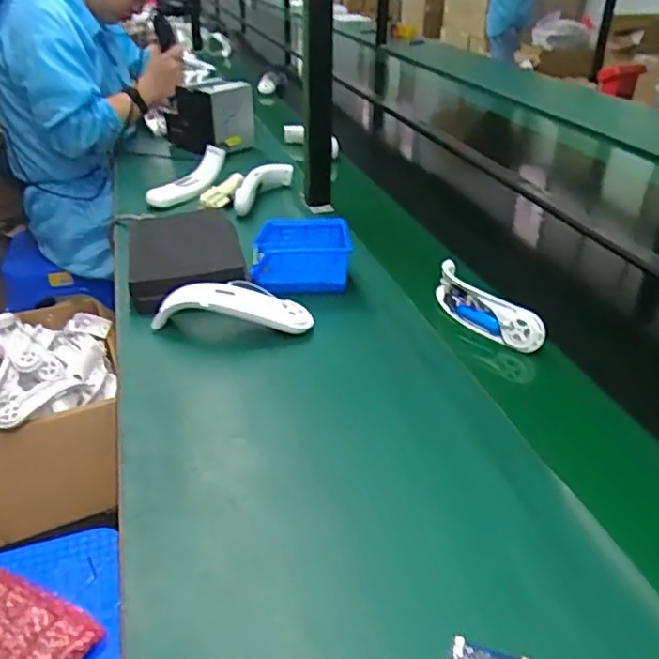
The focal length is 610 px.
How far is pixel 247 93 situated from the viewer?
133.9 cm

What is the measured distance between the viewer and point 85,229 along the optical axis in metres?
1.50

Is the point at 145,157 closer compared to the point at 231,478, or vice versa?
the point at 231,478

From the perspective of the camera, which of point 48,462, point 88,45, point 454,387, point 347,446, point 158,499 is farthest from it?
point 88,45

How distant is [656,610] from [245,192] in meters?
0.85

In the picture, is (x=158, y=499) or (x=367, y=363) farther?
(x=367, y=363)

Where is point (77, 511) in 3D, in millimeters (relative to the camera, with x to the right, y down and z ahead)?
(-466, 336, 1128)

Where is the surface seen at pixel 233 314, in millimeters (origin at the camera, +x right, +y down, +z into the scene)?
(-119, -18, 754)

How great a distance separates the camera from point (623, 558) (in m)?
0.50

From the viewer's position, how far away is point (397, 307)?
2.593ft

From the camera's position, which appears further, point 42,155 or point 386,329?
point 42,155

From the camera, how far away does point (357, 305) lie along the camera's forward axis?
0.83m

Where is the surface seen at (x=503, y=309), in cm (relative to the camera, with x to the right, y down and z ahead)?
(21.6, -2.5, 75.6)

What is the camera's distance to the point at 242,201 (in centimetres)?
107.2

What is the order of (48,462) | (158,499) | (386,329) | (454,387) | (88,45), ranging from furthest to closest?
(88,45) → (48,462) → (386,329) → (454,387) → (158,499)

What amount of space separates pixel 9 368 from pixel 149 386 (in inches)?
27.64

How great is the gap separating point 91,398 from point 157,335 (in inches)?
20.80

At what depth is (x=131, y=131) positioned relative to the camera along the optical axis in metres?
1.37

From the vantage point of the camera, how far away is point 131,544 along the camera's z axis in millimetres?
517

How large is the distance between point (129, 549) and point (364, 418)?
0.26 metres

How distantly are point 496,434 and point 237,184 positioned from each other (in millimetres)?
706

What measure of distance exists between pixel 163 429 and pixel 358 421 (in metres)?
0.20

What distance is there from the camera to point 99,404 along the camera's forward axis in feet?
3.85
